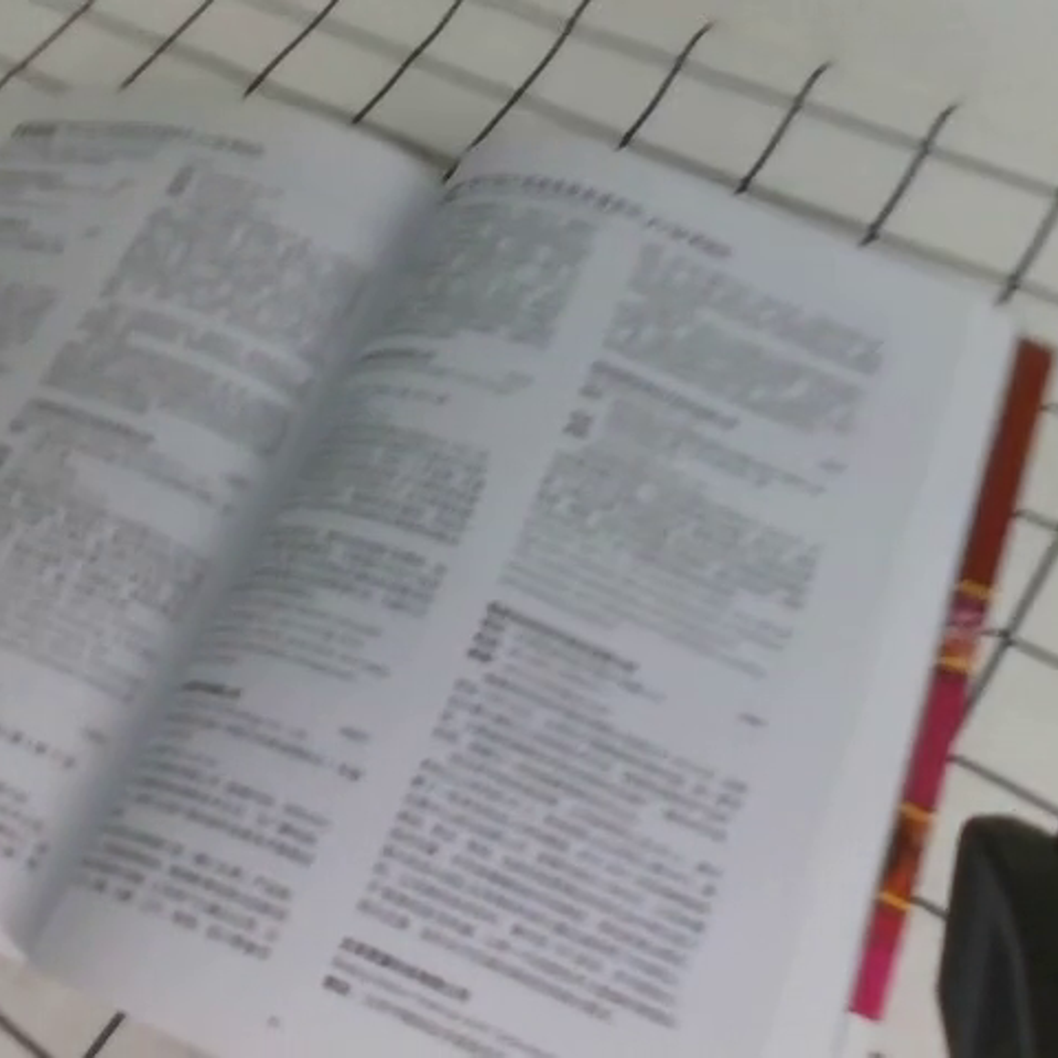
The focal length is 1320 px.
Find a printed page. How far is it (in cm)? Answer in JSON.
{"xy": [519, 770], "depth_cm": 37.0}
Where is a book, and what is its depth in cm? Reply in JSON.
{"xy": [382, 594], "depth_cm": 40.5}
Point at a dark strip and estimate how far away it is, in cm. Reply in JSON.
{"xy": [662, 100], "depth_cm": 52.5}
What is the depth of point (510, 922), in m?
0.349
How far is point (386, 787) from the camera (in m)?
0.373
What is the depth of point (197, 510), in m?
0.446
